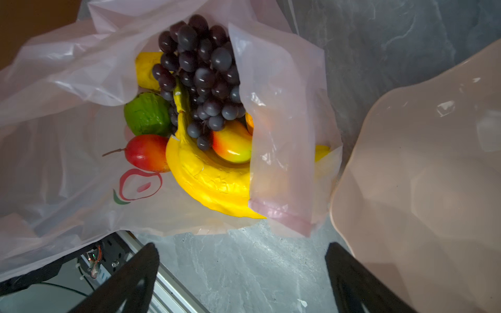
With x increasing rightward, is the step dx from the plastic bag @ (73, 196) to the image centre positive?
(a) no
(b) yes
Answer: b
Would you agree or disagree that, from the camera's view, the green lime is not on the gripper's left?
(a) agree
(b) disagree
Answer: b
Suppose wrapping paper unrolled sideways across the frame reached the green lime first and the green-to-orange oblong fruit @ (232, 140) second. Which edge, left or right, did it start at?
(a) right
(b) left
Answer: b
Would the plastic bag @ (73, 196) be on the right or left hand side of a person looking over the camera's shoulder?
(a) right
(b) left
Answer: b
